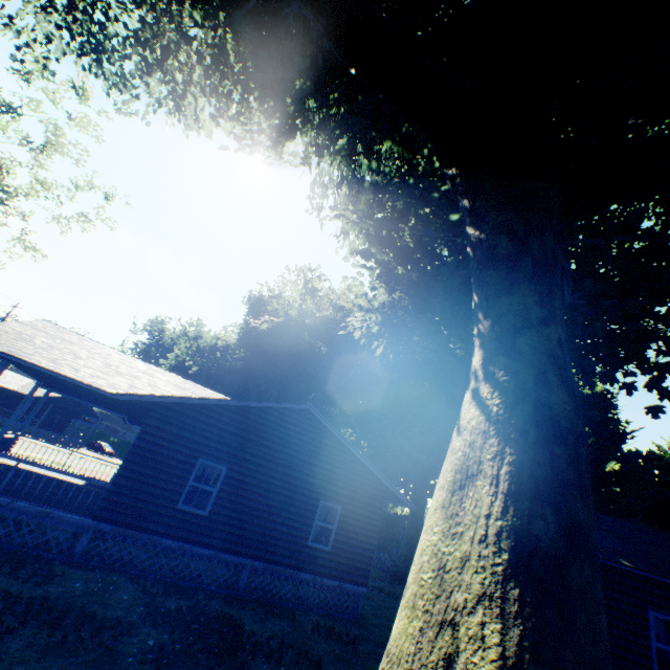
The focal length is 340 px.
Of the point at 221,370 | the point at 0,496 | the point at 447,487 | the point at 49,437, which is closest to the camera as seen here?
the point at 447,487

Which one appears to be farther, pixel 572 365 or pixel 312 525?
pixel 572 365

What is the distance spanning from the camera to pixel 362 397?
28016 millimetres

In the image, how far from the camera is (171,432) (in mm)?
11336

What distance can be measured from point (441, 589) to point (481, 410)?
9.98ft

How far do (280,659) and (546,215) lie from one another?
1237cm

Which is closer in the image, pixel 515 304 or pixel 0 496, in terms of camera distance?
pixel 515 304

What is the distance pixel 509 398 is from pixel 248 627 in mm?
9200

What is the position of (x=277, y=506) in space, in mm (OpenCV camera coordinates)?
(-2120, 6359, 12445)

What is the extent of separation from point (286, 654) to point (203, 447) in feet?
20.5

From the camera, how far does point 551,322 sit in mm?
6898

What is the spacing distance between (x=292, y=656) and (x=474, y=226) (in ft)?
38.8

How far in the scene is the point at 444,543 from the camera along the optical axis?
5.69 m

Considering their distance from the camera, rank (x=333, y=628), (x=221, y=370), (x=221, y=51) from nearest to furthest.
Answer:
(x=333, y=628), (x=221, y=51), (x=221, y=370)

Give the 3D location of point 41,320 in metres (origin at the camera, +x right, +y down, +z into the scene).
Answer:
(-12.31, -0.59, 14.04)

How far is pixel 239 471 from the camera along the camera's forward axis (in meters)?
12.1

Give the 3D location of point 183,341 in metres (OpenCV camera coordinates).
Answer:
(-12.60, 0.57, 27.91)

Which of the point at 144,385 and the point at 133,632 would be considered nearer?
the point at 133,632

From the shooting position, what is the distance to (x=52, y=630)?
6176 millimetres

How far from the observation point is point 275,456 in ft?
42.2

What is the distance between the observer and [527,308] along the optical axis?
7023 millimetres

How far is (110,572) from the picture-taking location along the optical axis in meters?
9.60

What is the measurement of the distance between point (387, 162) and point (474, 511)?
18396 mm
